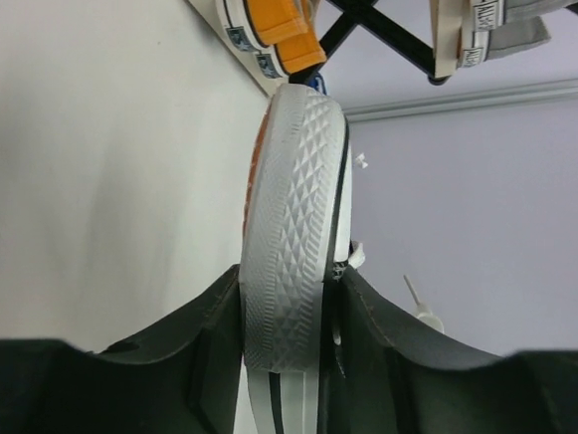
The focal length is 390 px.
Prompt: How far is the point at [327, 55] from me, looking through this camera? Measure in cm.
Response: 53.2 centimetres or so.

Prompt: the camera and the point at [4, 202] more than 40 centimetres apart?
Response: no

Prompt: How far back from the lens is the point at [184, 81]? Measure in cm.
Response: About 33.6 centimetres from the camera.

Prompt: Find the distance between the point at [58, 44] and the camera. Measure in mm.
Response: I'd say 218 millimetres.

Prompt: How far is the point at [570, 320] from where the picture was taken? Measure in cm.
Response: It's roughly 66.5 centimetres from the lens.

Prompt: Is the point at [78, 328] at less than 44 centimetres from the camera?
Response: yes

